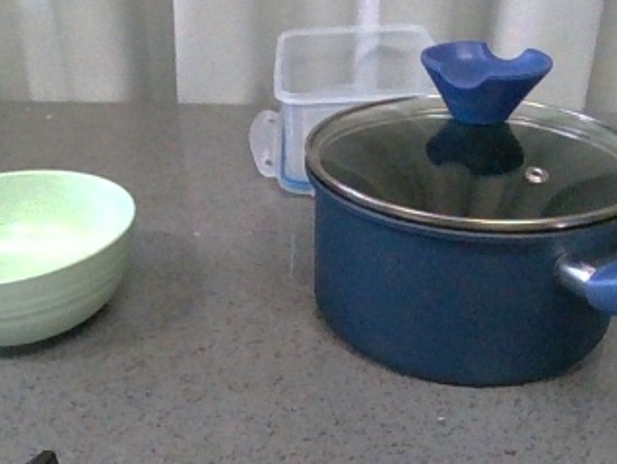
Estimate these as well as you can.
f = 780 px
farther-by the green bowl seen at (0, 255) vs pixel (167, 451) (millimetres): 127
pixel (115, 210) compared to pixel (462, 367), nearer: pixel (462, 367)
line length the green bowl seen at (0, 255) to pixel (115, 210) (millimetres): 76
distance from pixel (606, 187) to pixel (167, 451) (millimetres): 219
